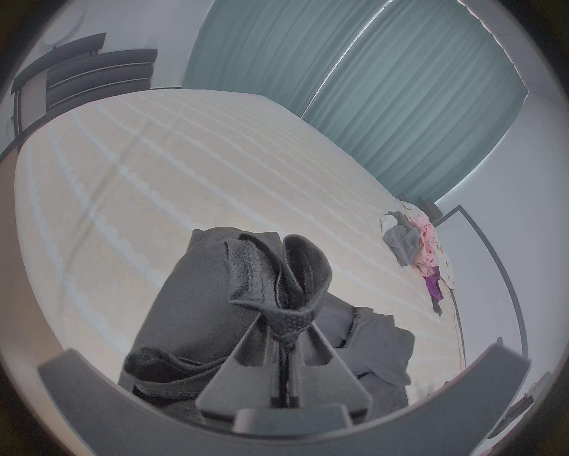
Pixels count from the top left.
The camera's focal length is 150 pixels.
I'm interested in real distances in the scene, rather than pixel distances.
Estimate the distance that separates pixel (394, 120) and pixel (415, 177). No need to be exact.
62 cm
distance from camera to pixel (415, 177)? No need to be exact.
125 cm
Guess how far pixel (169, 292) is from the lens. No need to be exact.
11 cm
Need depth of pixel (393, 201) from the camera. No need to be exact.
98 cm
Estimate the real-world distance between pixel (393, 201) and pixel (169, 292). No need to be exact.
128 cm
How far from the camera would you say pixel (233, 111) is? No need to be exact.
48 cm
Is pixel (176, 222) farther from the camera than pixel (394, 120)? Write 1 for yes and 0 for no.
0
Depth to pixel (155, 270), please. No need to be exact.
13 cm
